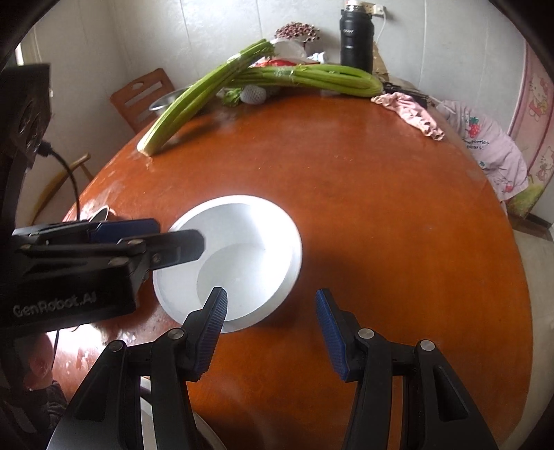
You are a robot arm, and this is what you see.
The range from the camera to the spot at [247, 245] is 7.0 inches.
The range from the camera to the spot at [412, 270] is 6.7 inches.
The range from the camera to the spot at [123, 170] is 13.8 inches.
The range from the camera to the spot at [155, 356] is 2.3 inches.
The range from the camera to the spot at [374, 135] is 12.2 inches.
